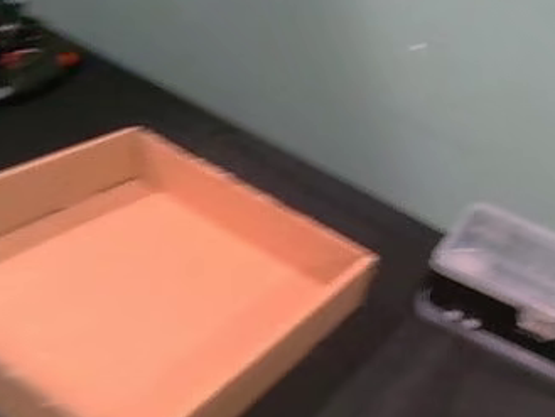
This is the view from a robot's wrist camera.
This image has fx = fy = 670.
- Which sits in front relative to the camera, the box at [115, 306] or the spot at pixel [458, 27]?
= box at [115, 306]
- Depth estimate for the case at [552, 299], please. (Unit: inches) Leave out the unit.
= 15.4
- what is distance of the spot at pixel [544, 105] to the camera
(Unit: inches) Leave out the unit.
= 27.7
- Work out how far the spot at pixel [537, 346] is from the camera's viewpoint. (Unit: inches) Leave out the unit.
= 15.6
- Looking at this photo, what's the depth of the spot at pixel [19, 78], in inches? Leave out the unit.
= 22.5
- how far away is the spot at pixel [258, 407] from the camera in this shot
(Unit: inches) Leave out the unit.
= 13.6
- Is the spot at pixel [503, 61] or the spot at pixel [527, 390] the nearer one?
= spot at pixel [527, 390]
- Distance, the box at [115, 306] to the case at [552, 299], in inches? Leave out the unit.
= 10.3
